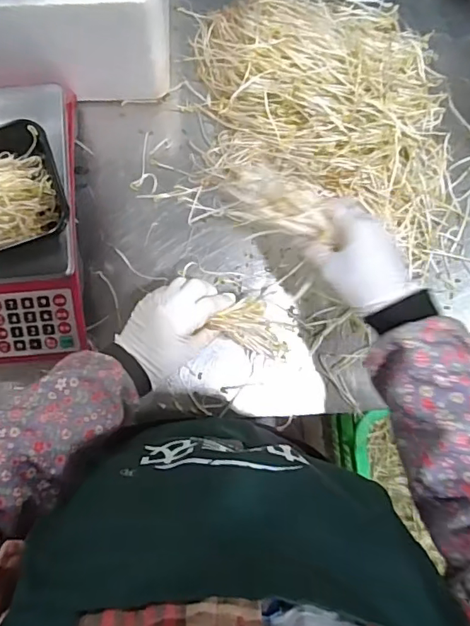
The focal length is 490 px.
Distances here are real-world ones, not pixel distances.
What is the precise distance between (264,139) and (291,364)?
0.283m

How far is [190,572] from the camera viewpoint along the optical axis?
0.278m

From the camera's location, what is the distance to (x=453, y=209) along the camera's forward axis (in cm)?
64.5

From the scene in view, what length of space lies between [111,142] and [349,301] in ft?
1.224

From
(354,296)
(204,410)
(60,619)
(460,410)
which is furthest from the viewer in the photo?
(204,410)

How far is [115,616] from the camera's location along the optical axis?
25.6cm

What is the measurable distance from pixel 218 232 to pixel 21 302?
0.252m

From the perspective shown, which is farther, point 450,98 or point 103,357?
point 450,98

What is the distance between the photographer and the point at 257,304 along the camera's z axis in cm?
53.8

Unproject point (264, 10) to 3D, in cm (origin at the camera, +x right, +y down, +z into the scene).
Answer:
(3.8, -39.7, 61.2)

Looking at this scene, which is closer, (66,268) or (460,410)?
(460,410)

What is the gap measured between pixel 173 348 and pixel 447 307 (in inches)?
13.79

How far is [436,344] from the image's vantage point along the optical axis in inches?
16.71

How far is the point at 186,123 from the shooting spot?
2.049 ft

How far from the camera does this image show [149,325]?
1.601 feet

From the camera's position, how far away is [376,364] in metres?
0.457

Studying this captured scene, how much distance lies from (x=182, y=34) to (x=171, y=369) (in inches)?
17.81

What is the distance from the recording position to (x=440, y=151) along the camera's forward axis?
64.5cm

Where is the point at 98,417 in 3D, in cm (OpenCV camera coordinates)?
(-12.6, 9.4, 45.5)

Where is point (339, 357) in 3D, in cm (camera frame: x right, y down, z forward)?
(12.1, 5.0, 62.2)

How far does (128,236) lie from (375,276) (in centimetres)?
31.2

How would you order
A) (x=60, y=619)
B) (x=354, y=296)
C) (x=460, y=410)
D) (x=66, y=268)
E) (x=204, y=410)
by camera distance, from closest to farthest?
(x=60, y=619) < (x=460, y=410) < (x=354, y=296) < (x=66, y=268) < (x=204, y=410)
